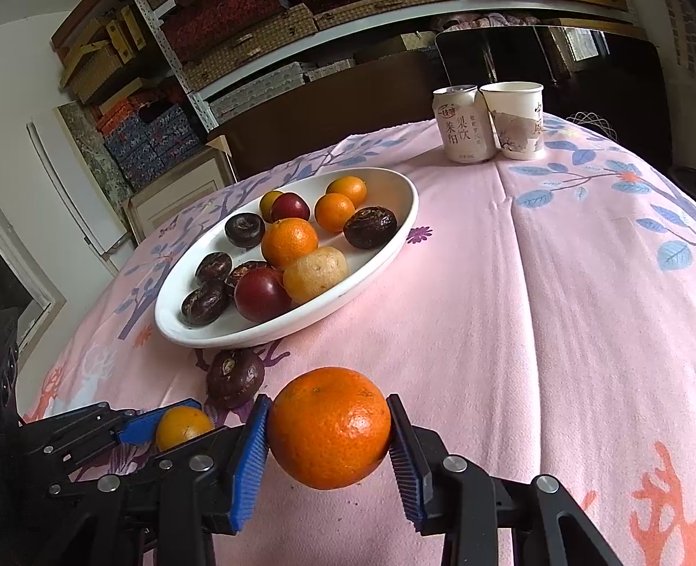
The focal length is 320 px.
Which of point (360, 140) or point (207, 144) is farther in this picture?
point (207, 144)

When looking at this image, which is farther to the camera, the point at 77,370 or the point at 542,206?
the point at 77,370

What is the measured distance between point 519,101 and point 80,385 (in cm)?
58.7

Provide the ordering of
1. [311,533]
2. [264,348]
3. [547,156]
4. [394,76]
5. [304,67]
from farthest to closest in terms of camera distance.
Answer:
[304,67], [394,76], [547,156], [264,348], [311,533]

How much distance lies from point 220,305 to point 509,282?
0.708ft

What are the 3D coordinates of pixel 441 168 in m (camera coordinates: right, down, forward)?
(0.110, -0.137, 0.353)

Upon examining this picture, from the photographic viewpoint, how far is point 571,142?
290 millimetres

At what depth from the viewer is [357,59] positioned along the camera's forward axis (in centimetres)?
106.8

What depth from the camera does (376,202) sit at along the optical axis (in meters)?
0.305

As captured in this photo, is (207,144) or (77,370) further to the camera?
(207,144)

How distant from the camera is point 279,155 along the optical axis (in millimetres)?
1150

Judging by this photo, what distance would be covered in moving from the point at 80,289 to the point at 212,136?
87.1cm

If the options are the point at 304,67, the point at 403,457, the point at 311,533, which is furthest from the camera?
the point at 304,67

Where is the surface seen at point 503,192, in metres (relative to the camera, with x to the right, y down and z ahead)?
(0.145, -0.088, 0.267)

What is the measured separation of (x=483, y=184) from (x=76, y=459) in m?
0.390

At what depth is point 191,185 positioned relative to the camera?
1190 millimetres

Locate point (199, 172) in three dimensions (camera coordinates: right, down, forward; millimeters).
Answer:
(-590, -465, 1159)

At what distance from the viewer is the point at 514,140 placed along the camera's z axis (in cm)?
29.5

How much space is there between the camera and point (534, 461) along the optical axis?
0.331 ft

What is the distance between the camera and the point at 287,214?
31.5 cm

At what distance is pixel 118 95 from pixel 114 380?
1593 millimetres

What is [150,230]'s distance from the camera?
4.268ft

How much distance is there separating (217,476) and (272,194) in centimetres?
32.3
